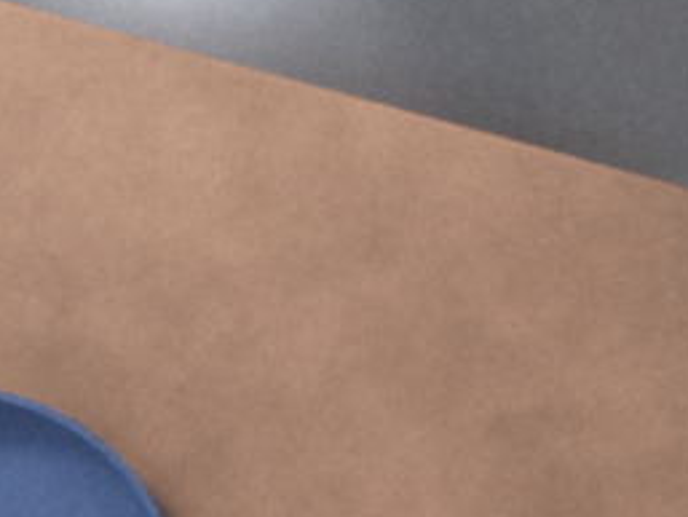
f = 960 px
Prompt: Depth to the spot at pixel [386, 467], please. Give it in mm. Leave out the unit.
Response: 414

Prompt: quick q: the spot at pixel [44, 478] under 970mm from the cam? (yes/no)
Response: yes

Prompt: Depth estimate for the spot at pixel [558, 389], please. Give it in mm. Leave out the unit.
Response: 414

Prompt: Which is the closer of the two, the spot at pixel [600, 140] or the spot at pixel [568, 400]?
Response: spot at pixel [568, 400]

Prompt: Find the depth of the spot at pixel [215, 218]. Give it in mm. Leave out the unit.
Response: 387

